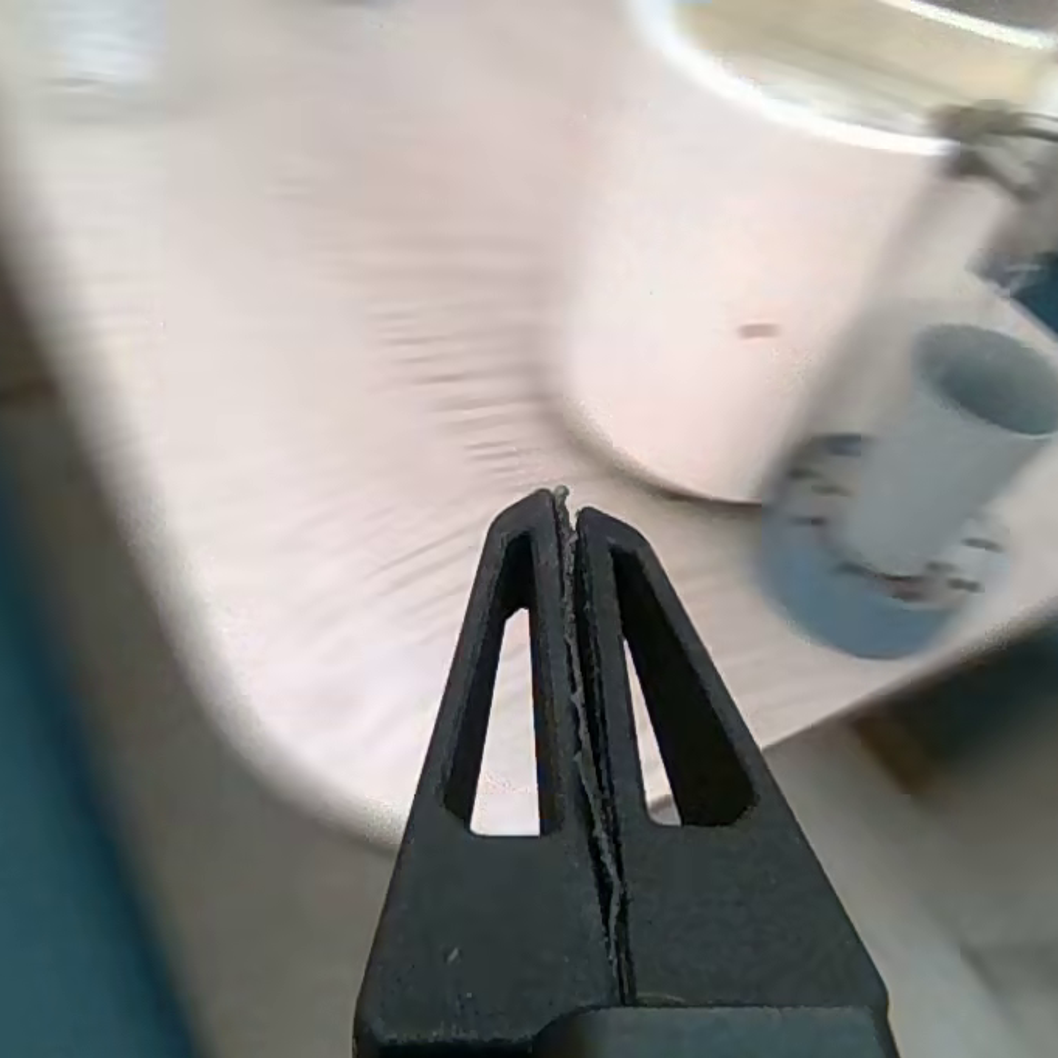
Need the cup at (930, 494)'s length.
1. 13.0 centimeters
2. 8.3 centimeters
1.
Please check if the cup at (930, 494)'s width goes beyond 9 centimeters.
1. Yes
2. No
2.
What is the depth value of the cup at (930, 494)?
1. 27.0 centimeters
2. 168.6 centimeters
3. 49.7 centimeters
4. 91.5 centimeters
3.
